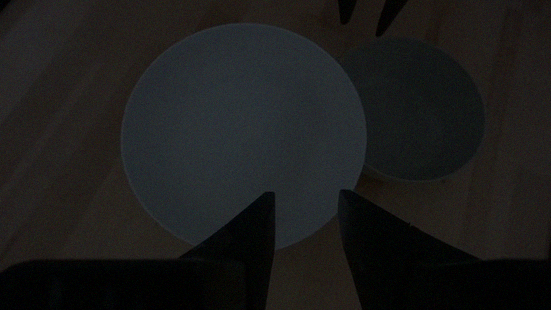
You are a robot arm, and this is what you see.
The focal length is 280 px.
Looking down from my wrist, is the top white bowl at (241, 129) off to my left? yes
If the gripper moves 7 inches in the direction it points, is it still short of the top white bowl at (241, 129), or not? no
